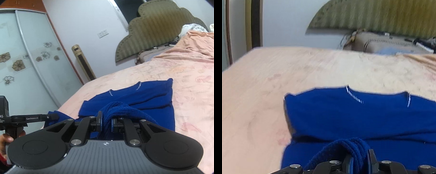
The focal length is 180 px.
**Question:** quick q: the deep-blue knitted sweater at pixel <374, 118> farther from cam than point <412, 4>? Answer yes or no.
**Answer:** no

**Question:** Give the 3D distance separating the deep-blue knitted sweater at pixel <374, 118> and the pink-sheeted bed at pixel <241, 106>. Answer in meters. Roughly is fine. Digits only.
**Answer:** 0.33

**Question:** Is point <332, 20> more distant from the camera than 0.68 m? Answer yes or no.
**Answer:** yes

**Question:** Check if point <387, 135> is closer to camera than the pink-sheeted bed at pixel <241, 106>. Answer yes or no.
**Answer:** yes

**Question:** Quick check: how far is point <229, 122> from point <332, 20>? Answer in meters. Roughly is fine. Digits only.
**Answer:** 1.29

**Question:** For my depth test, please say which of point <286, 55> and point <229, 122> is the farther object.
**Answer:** point <286, 55>

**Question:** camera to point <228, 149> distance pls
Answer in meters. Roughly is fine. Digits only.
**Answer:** 0.30

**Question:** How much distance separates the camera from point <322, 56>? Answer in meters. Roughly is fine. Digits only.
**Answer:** 0.76

